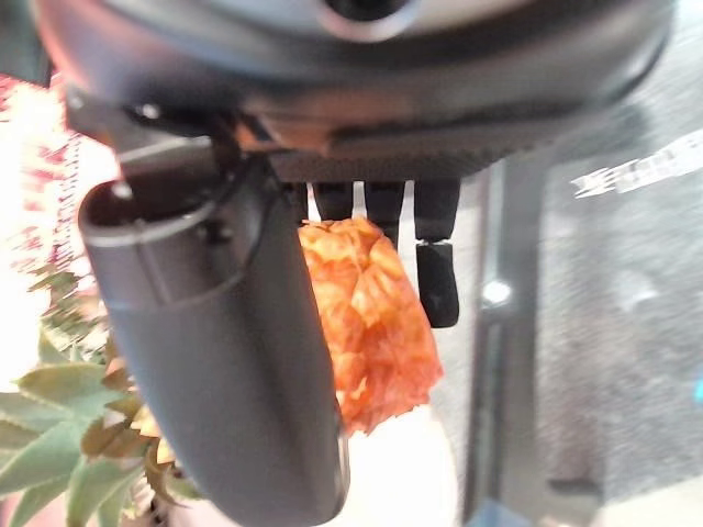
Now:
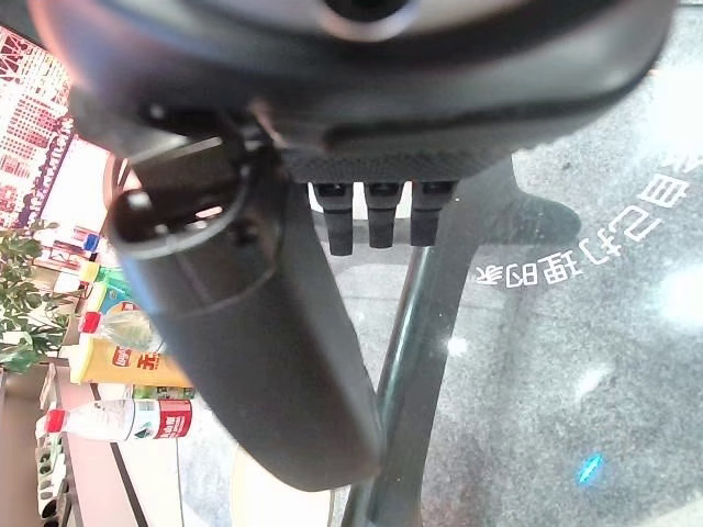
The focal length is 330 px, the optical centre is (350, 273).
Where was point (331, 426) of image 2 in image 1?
on the gripper
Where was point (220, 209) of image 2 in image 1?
moved
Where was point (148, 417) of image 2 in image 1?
hidden
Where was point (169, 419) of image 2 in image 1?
hidden
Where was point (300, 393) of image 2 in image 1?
on the gripper
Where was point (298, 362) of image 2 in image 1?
on the gripper
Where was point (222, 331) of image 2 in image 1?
on the gripper
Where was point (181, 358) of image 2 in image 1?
on the gripper
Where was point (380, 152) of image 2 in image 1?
on the gripper
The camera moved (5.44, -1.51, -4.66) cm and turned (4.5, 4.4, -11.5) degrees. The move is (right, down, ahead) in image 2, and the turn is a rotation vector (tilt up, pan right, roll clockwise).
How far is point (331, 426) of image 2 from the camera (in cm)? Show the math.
Same point in image 1: it moves with the camera, so can't triangulate
Depth ≈ 8.0 cm
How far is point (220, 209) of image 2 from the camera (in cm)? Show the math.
Same point in image 1: it moved, so can't triangulate
Depth ≈ 5.3 cm
